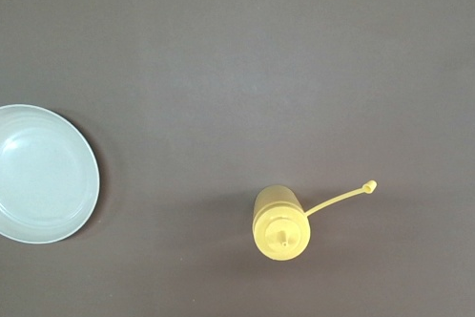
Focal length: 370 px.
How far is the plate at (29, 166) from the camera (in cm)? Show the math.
Actual size ~ 19.8 cm
Edges: (29, 105), (29, 243)
Size in pixels = 243 - 105 = 138 px
Distance from the camera = focal length * actual size / size in pixels = 370 * 19.8 / 138 = 53.1 cm
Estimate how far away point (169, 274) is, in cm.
57.8
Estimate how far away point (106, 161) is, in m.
0.541
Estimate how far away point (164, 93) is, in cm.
52.3
